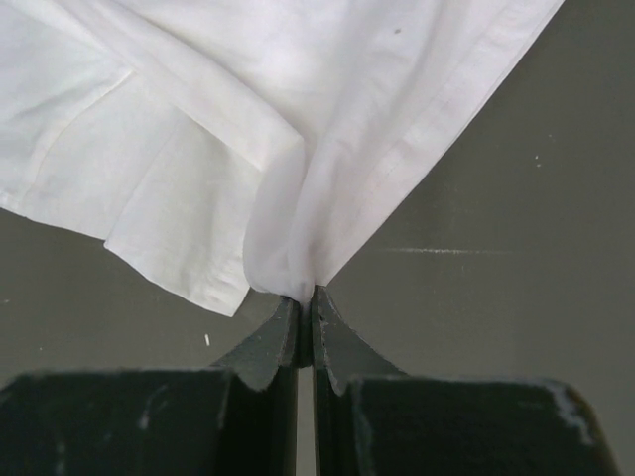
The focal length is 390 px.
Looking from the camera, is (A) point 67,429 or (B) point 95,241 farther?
(B) point 95,241

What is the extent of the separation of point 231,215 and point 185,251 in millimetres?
36

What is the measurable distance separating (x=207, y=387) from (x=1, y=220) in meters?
0.306

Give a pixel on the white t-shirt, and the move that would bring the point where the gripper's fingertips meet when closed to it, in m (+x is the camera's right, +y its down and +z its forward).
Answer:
(299, 119), offset (-0.007, -0.094, 0.086)

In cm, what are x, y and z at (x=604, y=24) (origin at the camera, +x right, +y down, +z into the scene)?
(17.1, -12.9, 22.9)

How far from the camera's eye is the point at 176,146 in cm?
23.9

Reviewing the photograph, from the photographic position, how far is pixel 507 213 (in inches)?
9.67

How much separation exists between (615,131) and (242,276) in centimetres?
25.0

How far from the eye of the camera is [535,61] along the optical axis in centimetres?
23.3

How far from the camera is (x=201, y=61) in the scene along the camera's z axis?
0.226 metres

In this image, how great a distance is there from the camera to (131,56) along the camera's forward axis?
228 millimetres

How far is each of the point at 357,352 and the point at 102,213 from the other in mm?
227

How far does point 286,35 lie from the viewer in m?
0.233

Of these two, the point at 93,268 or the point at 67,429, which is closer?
the point at 67,429

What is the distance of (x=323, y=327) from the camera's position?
3.93 inches

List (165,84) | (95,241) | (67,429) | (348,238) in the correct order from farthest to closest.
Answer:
(95,241)
(165,84)
(348,238)
(67,429)

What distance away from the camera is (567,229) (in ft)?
0.806

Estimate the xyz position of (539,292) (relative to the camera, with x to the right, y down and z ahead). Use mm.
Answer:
(145, 33, 252)
